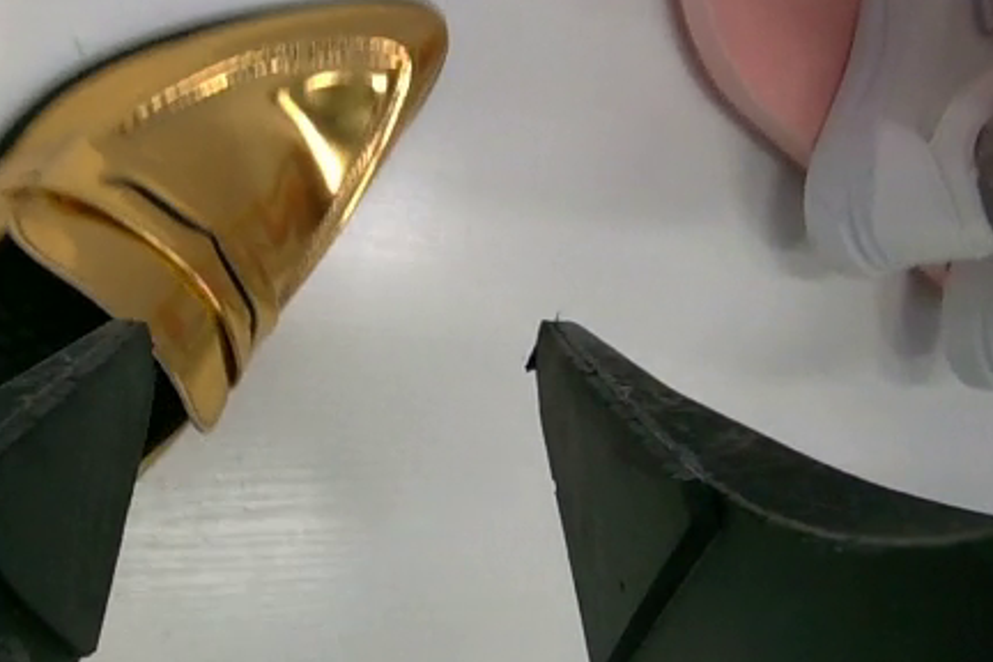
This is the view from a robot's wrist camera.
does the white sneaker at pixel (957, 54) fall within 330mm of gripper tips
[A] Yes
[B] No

[B] No

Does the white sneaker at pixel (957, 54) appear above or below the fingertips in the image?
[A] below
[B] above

[B] above

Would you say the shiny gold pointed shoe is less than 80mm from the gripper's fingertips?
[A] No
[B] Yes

[A] No

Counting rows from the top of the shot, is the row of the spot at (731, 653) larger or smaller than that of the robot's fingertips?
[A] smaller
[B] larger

[B] larger

